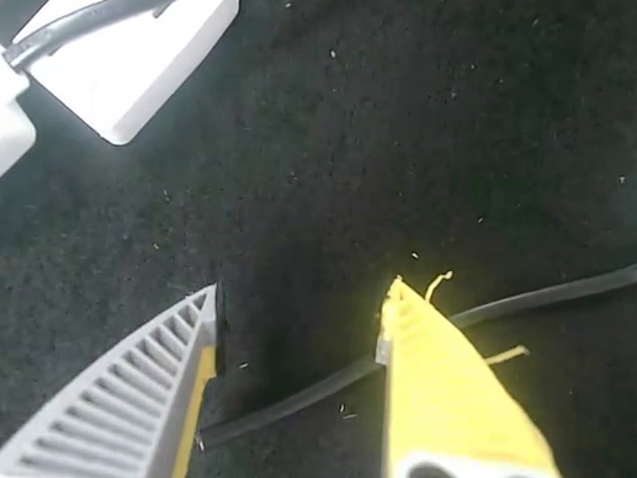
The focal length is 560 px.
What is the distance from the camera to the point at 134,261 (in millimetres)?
144

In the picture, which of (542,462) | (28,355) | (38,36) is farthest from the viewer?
(28,355)

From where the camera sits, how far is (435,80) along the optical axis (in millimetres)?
155

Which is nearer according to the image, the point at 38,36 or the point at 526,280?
the point at 38,36

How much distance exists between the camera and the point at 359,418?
149 mm

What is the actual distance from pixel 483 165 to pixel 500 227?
17 mm

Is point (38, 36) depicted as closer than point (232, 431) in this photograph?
Yes

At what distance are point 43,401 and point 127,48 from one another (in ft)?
0.30

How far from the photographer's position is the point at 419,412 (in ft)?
0.30

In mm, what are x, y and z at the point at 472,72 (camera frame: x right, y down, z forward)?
(42, -46, 156)

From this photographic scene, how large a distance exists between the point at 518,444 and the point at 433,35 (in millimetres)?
111

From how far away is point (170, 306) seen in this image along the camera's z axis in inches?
5.70

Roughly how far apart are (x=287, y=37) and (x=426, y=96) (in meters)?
0.04

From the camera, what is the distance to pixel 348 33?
15.3cm

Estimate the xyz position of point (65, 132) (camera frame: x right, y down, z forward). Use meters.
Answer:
(-0.067, -0.028, 0.144)

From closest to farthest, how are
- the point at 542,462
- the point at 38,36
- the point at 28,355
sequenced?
the point at 542,462 < the point at 38,36 < the point at 28,355

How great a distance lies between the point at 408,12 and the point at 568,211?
69 millimetres

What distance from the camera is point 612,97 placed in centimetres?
16.0

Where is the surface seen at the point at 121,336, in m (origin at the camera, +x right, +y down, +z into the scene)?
(-0.051, 0.025, 0.143)

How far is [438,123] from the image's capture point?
15.4 cm

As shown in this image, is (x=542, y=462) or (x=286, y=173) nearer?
(x=542, y=462)

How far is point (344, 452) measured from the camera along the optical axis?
148 mm

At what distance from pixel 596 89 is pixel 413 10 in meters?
0.06
